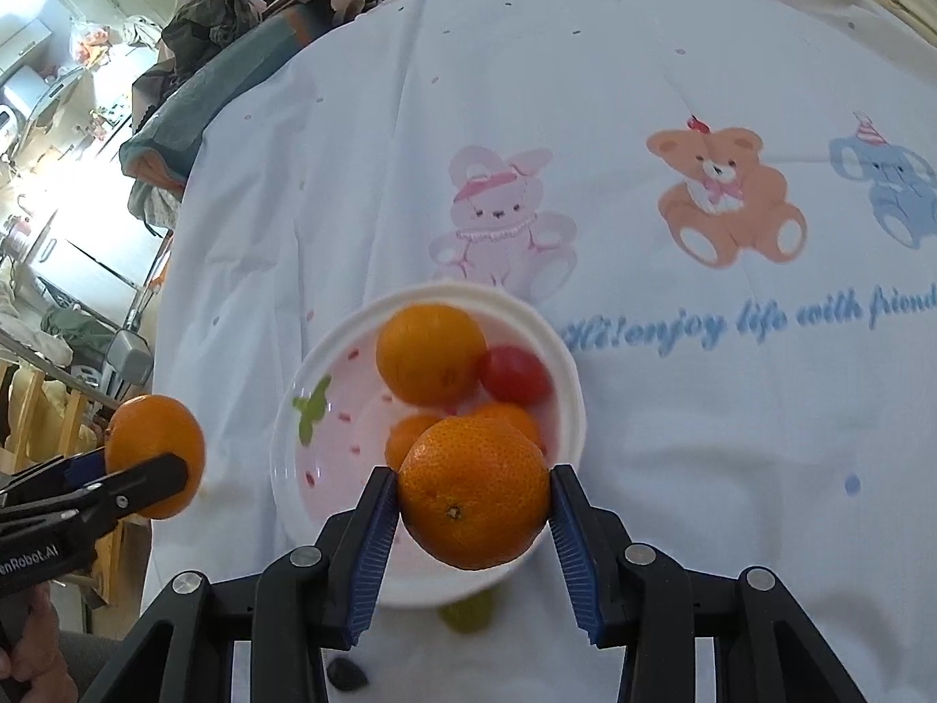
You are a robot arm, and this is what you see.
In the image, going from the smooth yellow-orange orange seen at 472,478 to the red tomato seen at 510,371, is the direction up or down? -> Up.
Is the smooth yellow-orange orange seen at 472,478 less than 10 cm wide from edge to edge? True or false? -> True.
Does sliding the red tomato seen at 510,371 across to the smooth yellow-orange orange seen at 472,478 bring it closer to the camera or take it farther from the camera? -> Closer.
